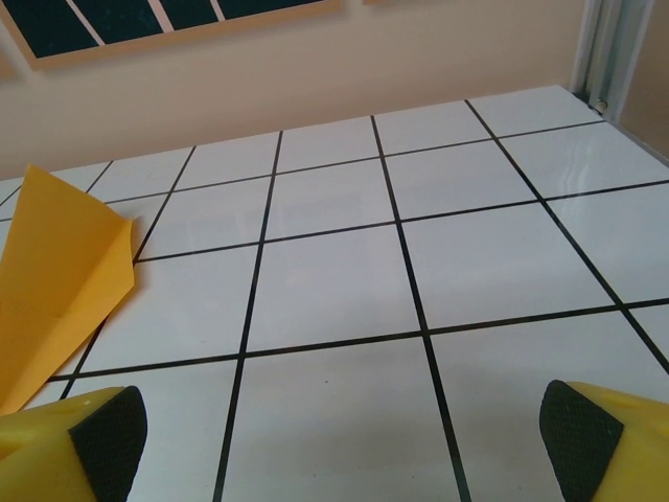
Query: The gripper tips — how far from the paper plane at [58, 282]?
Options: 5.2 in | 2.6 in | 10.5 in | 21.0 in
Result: 10.5 in
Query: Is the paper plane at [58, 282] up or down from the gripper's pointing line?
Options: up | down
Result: down
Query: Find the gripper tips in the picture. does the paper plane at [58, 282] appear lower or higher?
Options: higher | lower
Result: higher
